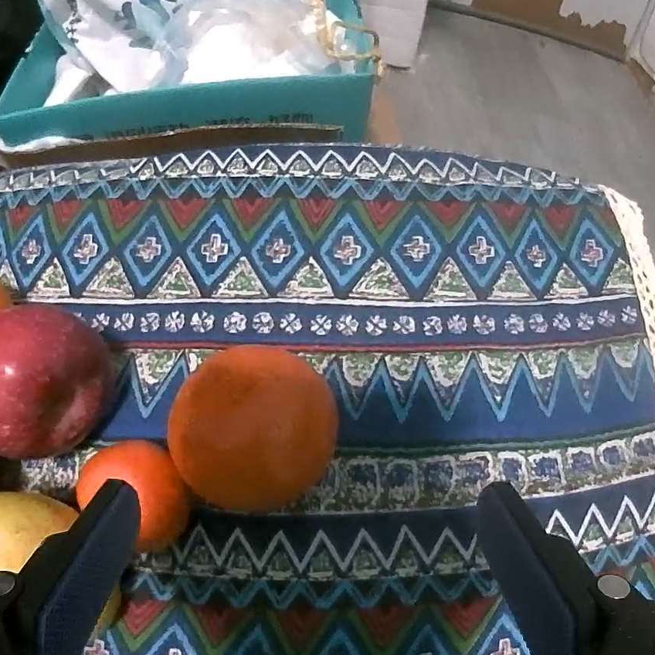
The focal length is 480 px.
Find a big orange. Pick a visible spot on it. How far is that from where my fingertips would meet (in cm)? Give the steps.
Where the fingertips would meet: pixel (313, 493), depth ≈ 12.9 cm
Big orange: pixel (254, 418), depth ≈ 16.6 cm
Ahead = object depth - fingertip depth = 16.6 - 12.9 = 3.7 cm
Right of the fingertips ≈ -2.0 cm
Down from the fingertips ≈ -1.7 cm
Total distance = √(ahead² + right² + down²) = √(3.7² + (-2.0)² + (-1.7)²) = 4.5 cm
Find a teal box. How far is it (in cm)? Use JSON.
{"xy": [331, 101], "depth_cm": 36.0}
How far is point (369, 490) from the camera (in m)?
0.207
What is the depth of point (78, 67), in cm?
39.2
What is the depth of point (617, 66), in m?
1.090
